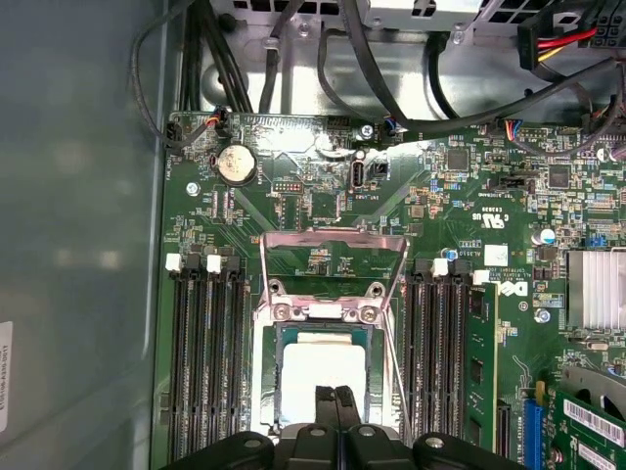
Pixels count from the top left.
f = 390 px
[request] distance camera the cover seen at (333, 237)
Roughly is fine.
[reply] 0.21 m
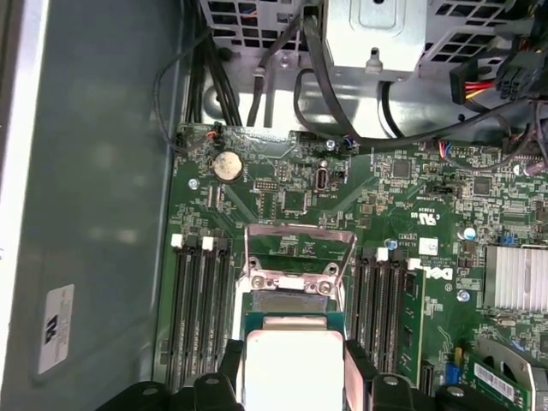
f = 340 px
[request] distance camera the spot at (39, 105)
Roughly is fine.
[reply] 0.10 m
